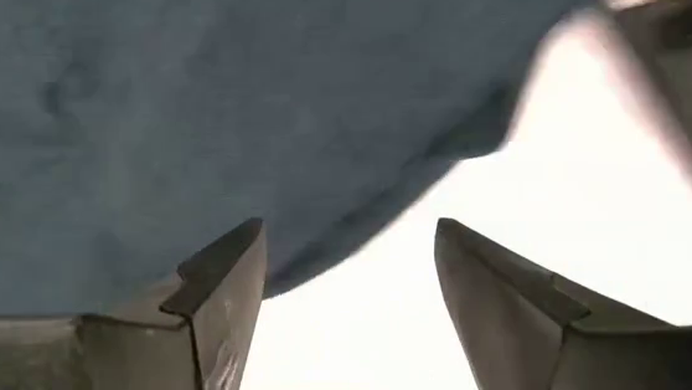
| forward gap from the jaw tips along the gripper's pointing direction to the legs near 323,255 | 7 cm |
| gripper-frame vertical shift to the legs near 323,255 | 5 cm down |
